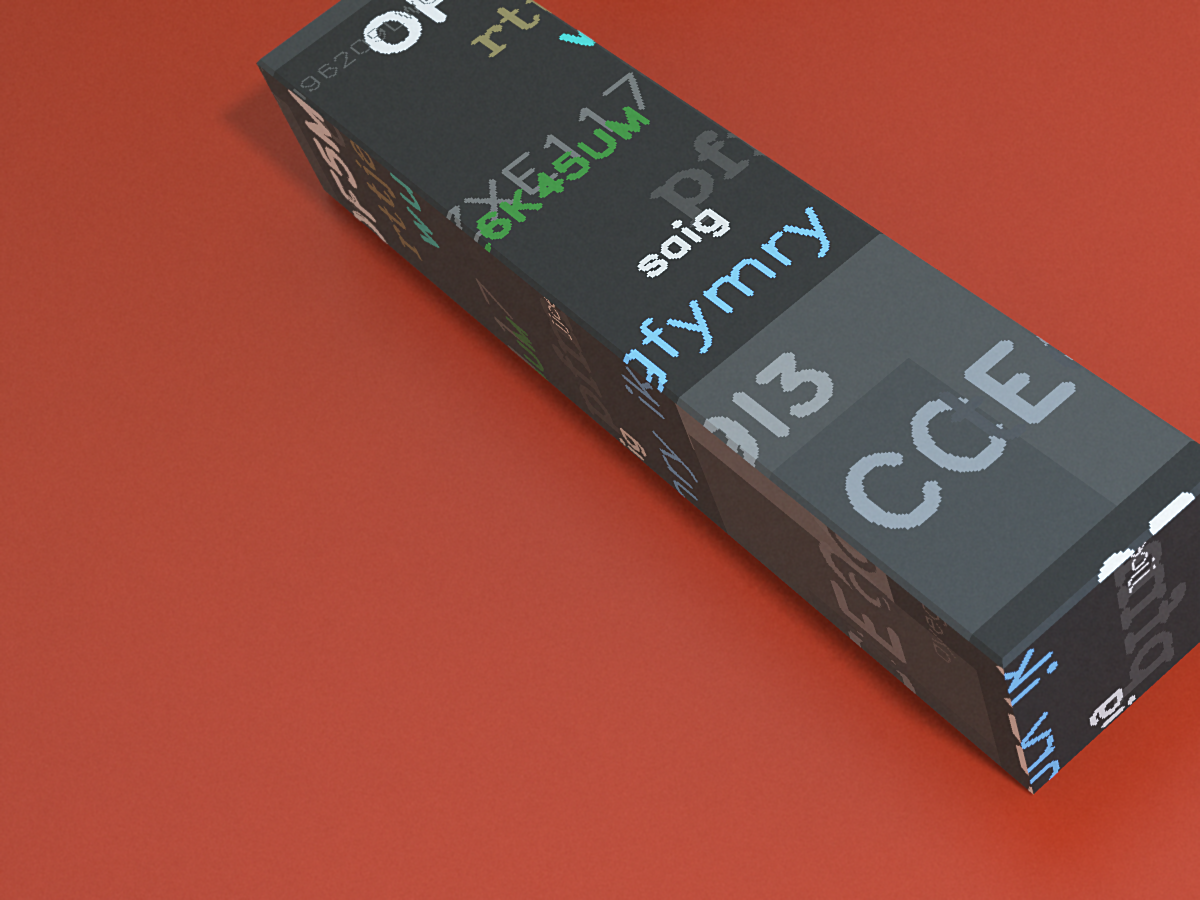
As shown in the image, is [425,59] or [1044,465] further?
[425,59]

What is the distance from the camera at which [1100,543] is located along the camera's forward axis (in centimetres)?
27.3

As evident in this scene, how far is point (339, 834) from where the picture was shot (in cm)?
32.1

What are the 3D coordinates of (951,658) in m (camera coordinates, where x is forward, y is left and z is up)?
(0.281, -0.047, -0.028)

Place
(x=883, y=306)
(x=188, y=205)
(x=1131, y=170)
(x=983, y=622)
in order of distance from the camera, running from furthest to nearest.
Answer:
1. (x=188, y=205)
2. (x=1131, y=170)
3. (x=883, y=306)
4. (x=983, y=622)

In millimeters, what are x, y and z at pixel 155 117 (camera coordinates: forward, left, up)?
(440, 93, 69)

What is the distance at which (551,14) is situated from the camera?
0.369m

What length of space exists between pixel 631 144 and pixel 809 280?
0.150 ft

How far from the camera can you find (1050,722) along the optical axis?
283mm

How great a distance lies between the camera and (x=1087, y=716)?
0.950 feet

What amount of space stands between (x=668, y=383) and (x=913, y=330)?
0.119 feet

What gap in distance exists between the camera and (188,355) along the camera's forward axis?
0.394m

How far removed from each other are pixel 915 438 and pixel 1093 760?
0.051m

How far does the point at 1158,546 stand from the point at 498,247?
4.62 inches

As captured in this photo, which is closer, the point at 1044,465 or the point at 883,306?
the point at 1044,465

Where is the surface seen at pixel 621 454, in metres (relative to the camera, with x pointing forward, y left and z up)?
(0.351, -0.004, -0.001)

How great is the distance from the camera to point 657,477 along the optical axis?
1.133 ft

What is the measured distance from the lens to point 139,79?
0.450m

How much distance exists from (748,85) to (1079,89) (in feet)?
0.203

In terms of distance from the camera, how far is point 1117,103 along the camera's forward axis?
1.206ft

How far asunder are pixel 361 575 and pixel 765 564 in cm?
6.9

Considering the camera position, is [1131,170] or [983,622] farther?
[1131,170]

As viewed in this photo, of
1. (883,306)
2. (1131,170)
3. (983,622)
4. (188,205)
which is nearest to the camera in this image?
(983,622)
